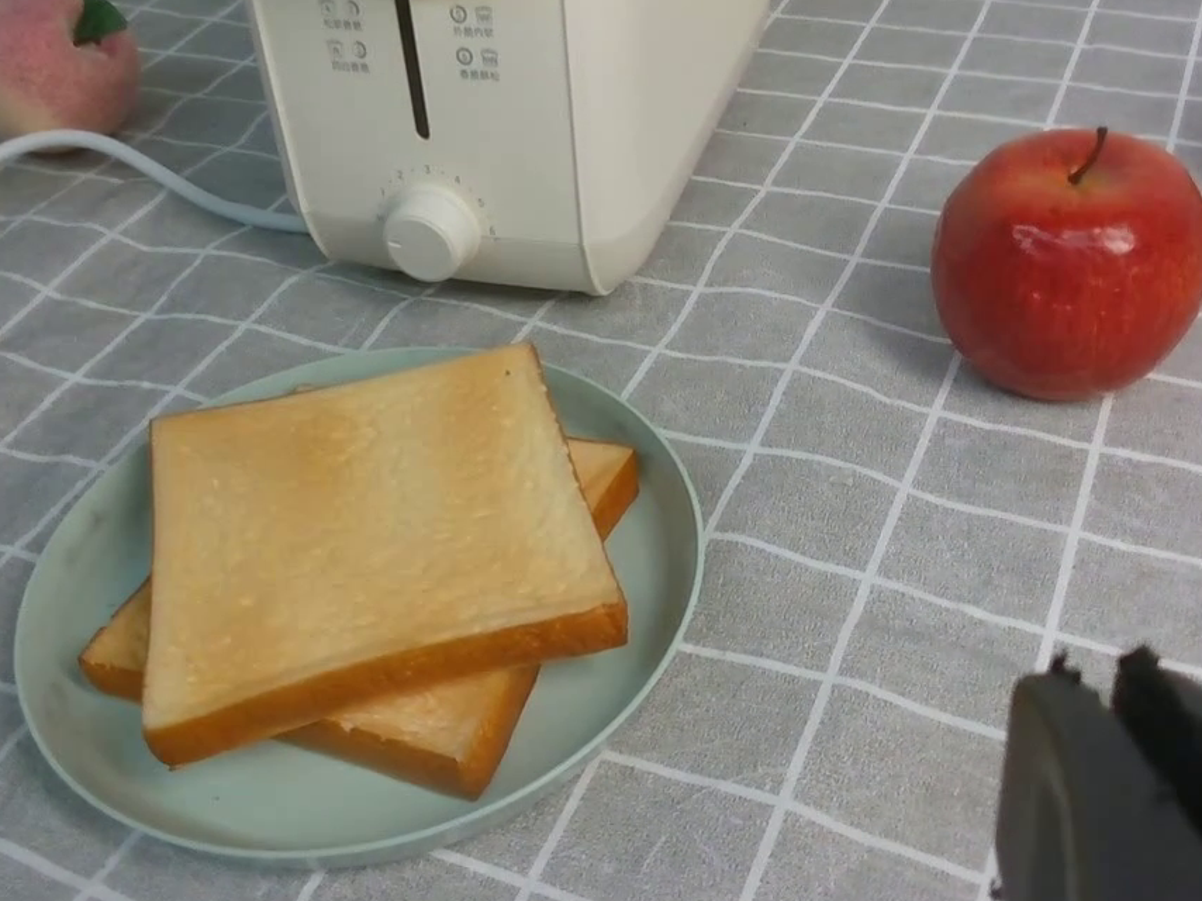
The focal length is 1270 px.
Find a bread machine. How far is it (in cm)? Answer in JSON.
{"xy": [503, 64], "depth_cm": 38.7}
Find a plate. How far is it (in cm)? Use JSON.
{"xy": [270, 803], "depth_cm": 31.4}
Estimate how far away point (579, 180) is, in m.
0.41
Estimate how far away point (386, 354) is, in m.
0.44
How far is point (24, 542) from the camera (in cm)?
39.3
